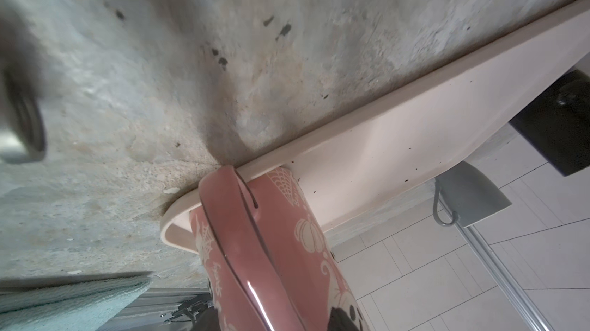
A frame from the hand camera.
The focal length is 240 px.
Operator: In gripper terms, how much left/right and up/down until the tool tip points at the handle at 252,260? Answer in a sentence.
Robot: The move is 0.8 cm to the left and 2.1 cm up.
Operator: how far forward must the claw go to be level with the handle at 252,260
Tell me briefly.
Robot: Estimated 1.0 cm.
